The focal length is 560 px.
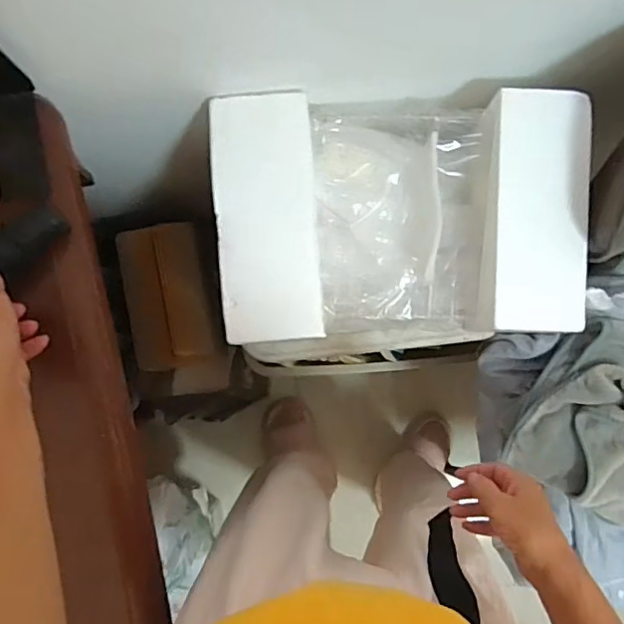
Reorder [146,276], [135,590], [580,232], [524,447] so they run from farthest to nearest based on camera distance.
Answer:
[146,276] → [524,447] → [580,232] → [135,590]

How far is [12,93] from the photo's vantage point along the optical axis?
0.580 m

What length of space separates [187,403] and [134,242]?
0.365 metres

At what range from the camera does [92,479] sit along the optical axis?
564 mm

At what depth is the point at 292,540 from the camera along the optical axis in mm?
536

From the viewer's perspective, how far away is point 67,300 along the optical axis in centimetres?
58.4

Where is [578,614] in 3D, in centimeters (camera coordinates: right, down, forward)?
(19.9, 22.6, 38.7)

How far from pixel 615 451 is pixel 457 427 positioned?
71.7 centimetres

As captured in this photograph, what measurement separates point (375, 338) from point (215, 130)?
33.9 centimetres

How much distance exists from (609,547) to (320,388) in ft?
3.663

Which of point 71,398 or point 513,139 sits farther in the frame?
point 513,139

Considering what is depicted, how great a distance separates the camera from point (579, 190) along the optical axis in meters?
0.648

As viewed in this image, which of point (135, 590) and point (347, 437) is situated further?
point (347, 437)

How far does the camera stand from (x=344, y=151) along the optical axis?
0.707 m

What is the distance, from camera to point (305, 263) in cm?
66.3

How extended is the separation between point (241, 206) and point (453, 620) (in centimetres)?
49.2

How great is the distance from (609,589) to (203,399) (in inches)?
31.64

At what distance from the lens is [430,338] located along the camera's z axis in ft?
2.610

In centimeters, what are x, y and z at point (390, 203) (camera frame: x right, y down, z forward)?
(10.3, -13.6, 72.1)

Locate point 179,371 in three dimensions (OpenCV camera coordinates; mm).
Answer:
(-260, 123, 1140)

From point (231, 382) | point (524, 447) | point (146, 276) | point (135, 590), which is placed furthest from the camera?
point (231, 382)

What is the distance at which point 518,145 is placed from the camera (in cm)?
64.5

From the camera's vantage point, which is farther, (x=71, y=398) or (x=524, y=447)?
(x=524, y=447)
